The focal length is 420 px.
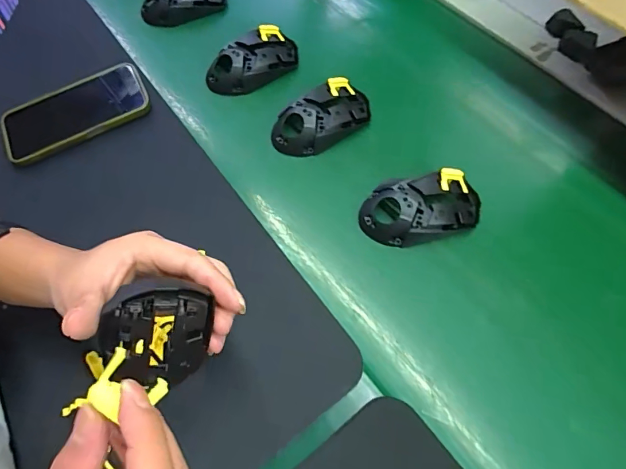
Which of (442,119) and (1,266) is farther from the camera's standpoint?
(442,119)

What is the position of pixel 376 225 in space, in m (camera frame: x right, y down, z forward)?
(0.060, -0.010, 0.421)

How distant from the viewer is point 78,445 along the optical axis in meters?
0.180

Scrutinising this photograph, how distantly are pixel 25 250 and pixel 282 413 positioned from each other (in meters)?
0.240

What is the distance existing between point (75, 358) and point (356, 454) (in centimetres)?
25.5

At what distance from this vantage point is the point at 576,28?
524mm

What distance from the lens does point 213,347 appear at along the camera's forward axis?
265 millimetres

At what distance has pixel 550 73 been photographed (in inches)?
20.56

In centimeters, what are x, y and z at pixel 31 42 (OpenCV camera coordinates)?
(-37.0, -25.3, 50.9)

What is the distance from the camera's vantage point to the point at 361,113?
1.557 feet

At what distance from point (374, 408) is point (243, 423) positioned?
0.109 meters

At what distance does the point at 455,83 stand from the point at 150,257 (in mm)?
459

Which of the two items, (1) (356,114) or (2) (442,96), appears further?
(2) (442,96)

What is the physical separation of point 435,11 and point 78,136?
465 mm

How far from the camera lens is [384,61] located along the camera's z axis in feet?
1.897

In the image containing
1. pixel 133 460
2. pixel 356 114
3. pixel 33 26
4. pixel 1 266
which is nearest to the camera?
pixel 133 460

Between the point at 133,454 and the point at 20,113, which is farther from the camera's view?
the point at 20,113

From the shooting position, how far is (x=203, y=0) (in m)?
0.527

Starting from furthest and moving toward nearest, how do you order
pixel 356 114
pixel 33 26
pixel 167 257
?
pixel 33 26
pixel 356 114
pixel 167 257

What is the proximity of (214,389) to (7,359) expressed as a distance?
190mm

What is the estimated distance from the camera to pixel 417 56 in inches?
21.73

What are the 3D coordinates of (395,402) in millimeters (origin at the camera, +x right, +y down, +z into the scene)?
(66, 138, 367)

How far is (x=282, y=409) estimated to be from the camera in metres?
0.363
